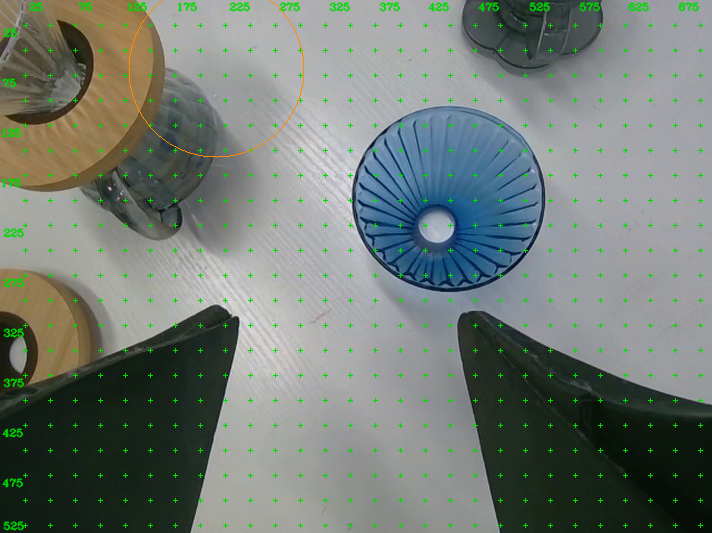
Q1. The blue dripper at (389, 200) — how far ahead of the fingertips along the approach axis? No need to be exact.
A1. 111 mm

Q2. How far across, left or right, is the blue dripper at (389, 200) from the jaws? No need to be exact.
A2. 23 mm to the right

